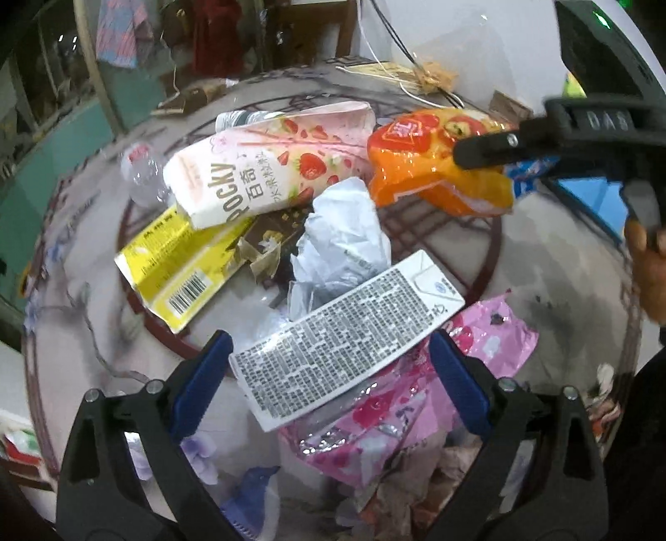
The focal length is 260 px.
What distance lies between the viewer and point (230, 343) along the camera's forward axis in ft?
0.349

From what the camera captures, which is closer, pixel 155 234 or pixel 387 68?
pixel 155 234

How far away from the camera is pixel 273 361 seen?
99 mm

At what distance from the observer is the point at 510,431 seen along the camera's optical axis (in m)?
0.043

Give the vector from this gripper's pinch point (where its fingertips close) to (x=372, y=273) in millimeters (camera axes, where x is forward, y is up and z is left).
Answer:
(-3, 29, -21)

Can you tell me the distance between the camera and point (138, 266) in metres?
0.128

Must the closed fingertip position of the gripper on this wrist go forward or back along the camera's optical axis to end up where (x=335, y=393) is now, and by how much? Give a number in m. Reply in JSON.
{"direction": "back", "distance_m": 0.037}

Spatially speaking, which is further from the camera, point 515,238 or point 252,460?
point 515,238

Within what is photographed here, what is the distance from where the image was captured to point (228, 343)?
10.4cm

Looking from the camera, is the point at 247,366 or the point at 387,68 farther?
the point at 387,68

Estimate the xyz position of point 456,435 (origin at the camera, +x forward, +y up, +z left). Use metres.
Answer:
(0.116, -0.106, -0.076)

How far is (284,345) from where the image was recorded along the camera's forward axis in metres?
0.103

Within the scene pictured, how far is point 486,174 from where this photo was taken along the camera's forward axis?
0.120m

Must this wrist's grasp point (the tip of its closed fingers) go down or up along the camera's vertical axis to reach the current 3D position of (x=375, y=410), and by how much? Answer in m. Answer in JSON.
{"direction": "down", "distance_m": 0.032}

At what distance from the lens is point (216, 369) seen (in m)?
0.090

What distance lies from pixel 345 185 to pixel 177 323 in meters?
0.147

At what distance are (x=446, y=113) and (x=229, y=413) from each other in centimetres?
23.2

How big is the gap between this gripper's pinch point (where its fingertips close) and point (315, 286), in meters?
0.024

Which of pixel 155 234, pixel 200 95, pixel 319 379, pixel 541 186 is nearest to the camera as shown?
pixel 319 379

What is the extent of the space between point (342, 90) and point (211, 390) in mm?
474

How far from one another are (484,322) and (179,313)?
0.196 metres

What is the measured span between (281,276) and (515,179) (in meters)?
0.168

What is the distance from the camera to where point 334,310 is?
11.2cm

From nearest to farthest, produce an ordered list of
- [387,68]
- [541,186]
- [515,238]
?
[515,238], [541,186], [387,68]

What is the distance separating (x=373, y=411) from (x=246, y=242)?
0.131 meters

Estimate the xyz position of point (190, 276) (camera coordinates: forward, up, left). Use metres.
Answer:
(0.166, -0.011, 0.102)

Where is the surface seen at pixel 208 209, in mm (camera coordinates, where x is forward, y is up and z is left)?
(129, 29, 69)
